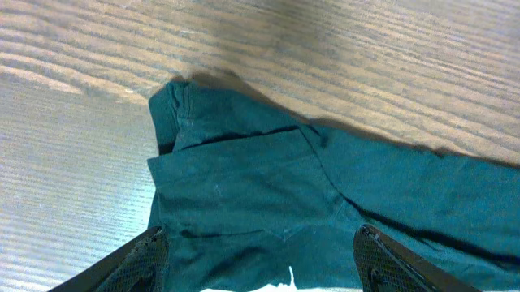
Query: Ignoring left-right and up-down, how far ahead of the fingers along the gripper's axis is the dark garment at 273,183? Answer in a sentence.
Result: Depth-wise, along the approach, the dark garment at 273,183 lies in front of the fingers by 121 mm.
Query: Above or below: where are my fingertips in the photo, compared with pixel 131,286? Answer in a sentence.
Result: The fingertips appear above pixel 131,286 in the photo.
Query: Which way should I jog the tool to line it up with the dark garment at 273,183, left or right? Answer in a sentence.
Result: The dark garment at 273,183 lies to the gripper's right.
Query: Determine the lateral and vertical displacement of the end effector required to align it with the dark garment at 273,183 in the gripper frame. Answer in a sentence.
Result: In the end effector's frame, pointing the fingers straight at the dark garment at 273,183 calls for a shift of 10 mm right and 58 mm down.
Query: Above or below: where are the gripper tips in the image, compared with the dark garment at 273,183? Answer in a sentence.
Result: In the image, the gripper tips are below the dark garment at 273,183.
